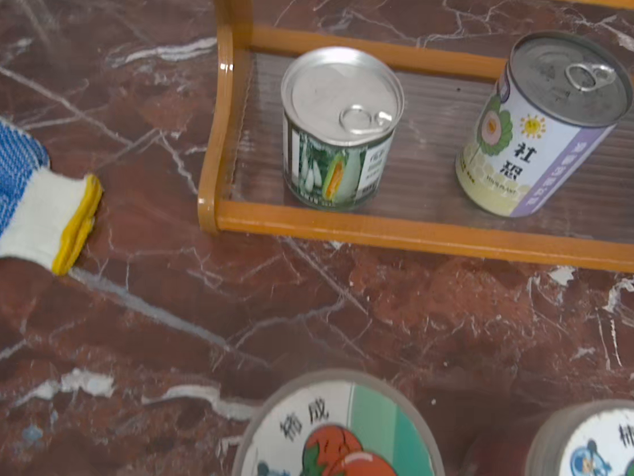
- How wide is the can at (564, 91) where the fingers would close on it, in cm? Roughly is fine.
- 7 cm
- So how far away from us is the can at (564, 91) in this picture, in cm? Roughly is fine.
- 22 cm
